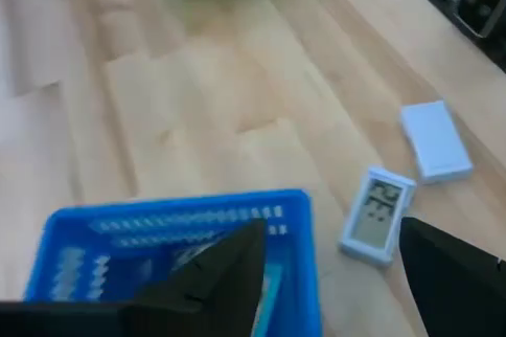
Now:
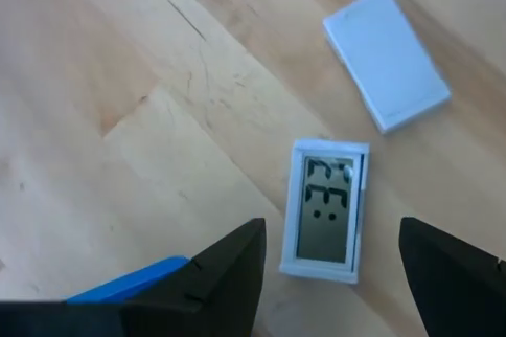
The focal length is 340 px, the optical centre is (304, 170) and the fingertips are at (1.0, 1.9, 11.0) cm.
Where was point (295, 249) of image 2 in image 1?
[352, 231]
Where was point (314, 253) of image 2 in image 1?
[363, 237]
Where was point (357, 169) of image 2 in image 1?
[403, 194]
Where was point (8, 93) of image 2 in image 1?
[186, 96]
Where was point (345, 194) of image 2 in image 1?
[392, 208]
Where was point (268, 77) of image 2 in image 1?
[355, 131]
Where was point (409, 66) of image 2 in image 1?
[449, 145]
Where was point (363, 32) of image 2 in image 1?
[424, 120]
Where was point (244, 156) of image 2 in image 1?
[327, 171]
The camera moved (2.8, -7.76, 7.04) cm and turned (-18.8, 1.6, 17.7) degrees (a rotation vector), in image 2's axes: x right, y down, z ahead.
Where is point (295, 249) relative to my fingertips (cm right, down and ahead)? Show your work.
Match in image 1: (352, 231)
Lens distortion: small
Corrected for the turn = (352, 231) rotated by (18.8, -1.6, -17.7) degrees = (342, 104)
Disparity in y = 104 - 249 = -145 px
Pixels from centre = 104 - 170 = -66 px
Depth = (focal length * move down - pixels from centre * move ahead) / disparity = (340 * (-7.76) - (-66) * 7.04) / (-145) = (-2638.4 - (-464.64)) / (-145) = -2173.76 / (-145) = 15.0 cm
Right of the camera = (x - centre x) * depth / focal length = (295 - 304) * 15.0 / 340 = -0.4 cm
Down from the camera = (y - centre y) * depth / focal length = (249 - 170) * 15.0 / 340 = 3.5 cm
Offset = (right, down, depth) - fingertips = (-0.4, 3.5, 15.0) - (1.0, 1.9, 11.0) = (-1.4, 1.6, 4.0) cm
Between the fingers? no
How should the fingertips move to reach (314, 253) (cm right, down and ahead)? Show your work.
Match in image 1: (363, 237)
Lens distortion: small
Corrected for the turn = (363, 237) rotated by (18.8, -1.6, -17.7) degrees = (353, 106)
Disparity in y = 106 - 253 = -147 px
Pixels from centre = 106 - 170 = -64 px
Depth = (focal length * move down - pixels from centre * move ahead) / disparity = (340 * (-7.76) - (-64) * 7.04) / (-147) = (-2638.4 - (-450.56)) / (-147) = -2187.84 / (-147) = 14.9 cm
Right of the camera = (x - centre x) * depth / focal length = (314 - 304) * 14.9 / 340 = 0.4 cm
Down from the camera = (y - centre y) * depth / focal length = (253 - 170) * 14.9 / 340 = 3.6 cm
Offset = (right, down, depth) - fingertips = (0.4, 3.6, 14.9) - (1.0, 1.9, 11.0) = (-0.6, 1.7, 3.9) cm
Between the fingers? no
